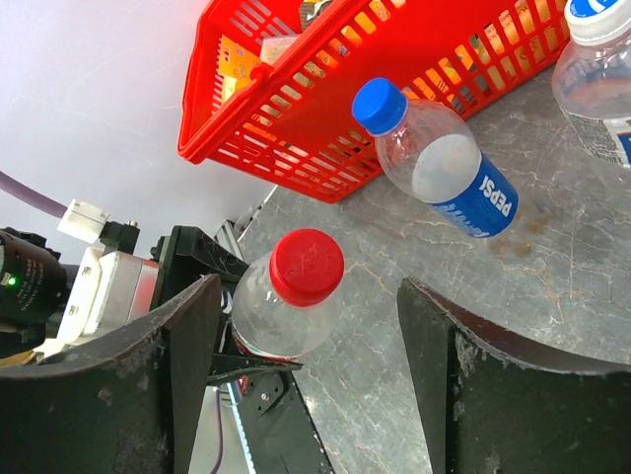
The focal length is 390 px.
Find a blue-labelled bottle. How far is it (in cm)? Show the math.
Location: (430, 155)
Opposite edges: (418, 197), (474, 141)
Size in the image = sqrt((474 - 418)^2 + (197 - 141)^2) = 79 px
Actual size: about 5.3 cm
Depth = focal length * actual size / size in the image = 390 * 5.3 / 79 = 26.2 cm
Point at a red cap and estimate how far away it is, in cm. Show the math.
Location: (308, 259)
Opposite edges: (278, 294), (332, 240)
Size in the image = sqrt((332 - 278)^2 + (294 - 240)^2) = 76 px
Actual size: about 3.4 cm
Depth = focal length * actual size / size in the image = 390 * 3.4 / 76 = 17.4 cm
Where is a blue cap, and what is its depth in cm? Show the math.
Location: (380, 104)
Opposite edges: (361, 123), (397, 88)
Size in the image = sqrt((397 - 361)^2 + (123 - 88)^2) = 50 px
Actual size: about 2.9 cm
Depth = focal length * actual size / size in the image = 390 * 2.9 / 50 = 22.6 cm
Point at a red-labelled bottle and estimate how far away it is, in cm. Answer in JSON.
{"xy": [288, 301], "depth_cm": 17.3}
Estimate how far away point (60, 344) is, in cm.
19.2
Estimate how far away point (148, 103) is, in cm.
64.3
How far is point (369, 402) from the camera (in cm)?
43.1
